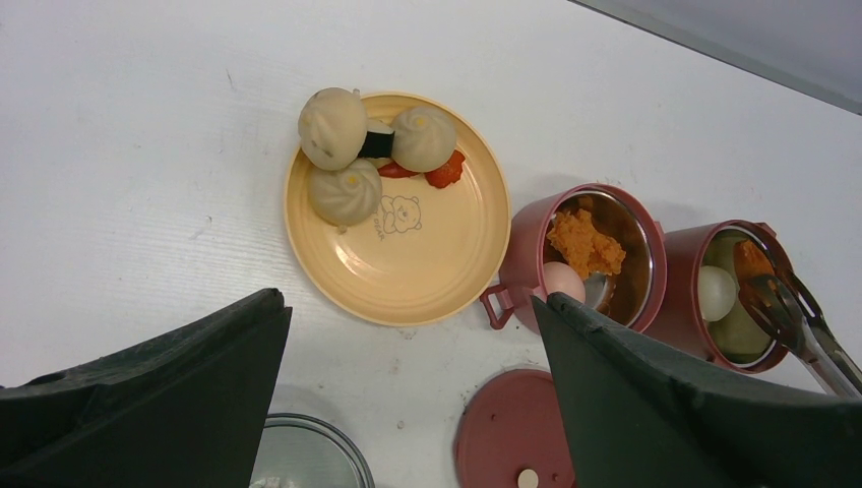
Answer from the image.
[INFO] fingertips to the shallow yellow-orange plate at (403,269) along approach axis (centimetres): 14.9
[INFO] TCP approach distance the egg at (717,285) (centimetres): 16.7
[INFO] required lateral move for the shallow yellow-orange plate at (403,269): left
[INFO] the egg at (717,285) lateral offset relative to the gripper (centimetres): 28.8 right
